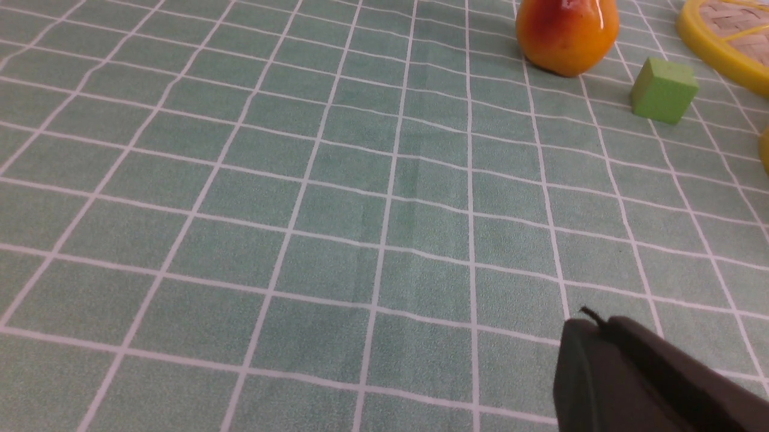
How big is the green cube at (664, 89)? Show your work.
Physical size ≈ 4.5 cm
Endpoints: (656, 121), (672, 61)
Size in the image = √((672 - 656)² + (121 - 61)²) = 62 px
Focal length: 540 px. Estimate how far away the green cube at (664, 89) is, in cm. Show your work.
Distance = focal length · physical size / size in the image = 540 · 4.5 / 62 = 39.2 cm
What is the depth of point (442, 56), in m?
0.420
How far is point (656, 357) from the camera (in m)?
0.096
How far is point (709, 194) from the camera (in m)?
0.357
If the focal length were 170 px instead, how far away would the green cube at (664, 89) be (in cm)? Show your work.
Distance = focal length · physical size / size in the image = 170 · 4.5 / 62 = 12.3 cm
